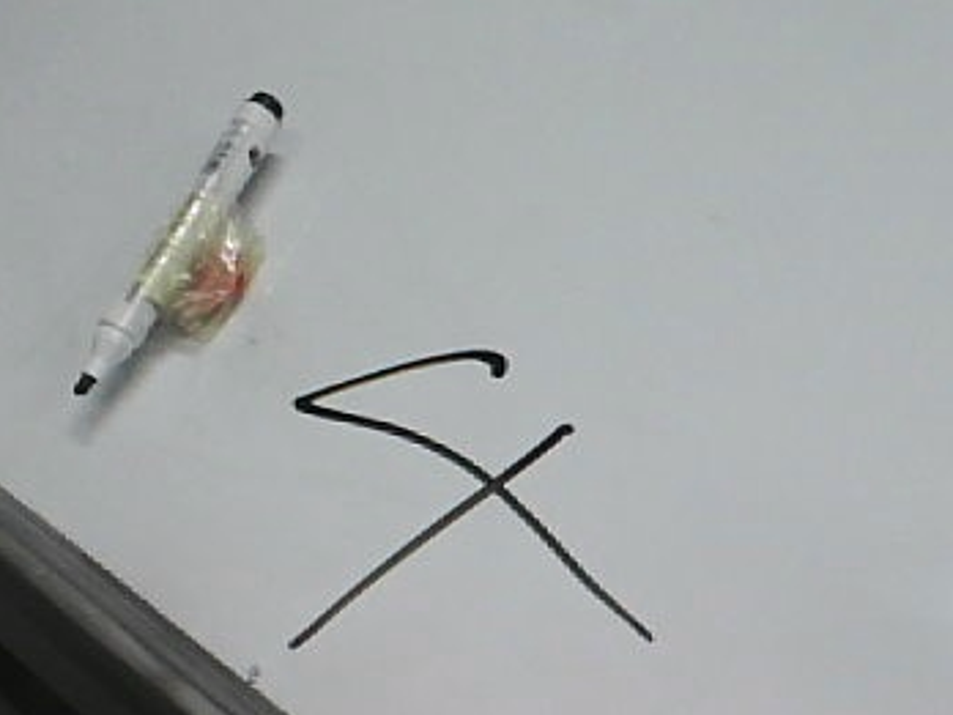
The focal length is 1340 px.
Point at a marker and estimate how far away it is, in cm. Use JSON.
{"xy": [239, 154], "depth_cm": 47.9}
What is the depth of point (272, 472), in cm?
42.9
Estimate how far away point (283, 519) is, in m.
0.418
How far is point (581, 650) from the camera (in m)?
0.368
